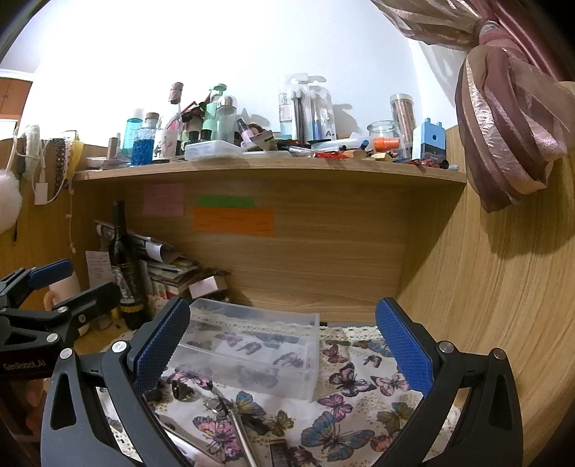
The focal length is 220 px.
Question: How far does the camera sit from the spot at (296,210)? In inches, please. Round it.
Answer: Along the camera's viewing axis, the spot at (296,210) is 20 inches out.

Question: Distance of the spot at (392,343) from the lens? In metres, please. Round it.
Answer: The distance between the lens and the spot at (392,343) is 0.08 metres.

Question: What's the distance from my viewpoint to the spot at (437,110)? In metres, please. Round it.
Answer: The range from the camera to the spot at (437,110) is 0.35 metres.

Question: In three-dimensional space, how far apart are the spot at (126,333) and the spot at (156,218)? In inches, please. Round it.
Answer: A string stretched from the spot at (126,333) to the spot at (156,218) would measure 13 inches.

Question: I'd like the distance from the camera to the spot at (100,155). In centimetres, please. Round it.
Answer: Along the camera's viewing axis, the spot at (100,155) is 40 centimetres out.

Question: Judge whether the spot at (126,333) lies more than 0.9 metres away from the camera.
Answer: No.

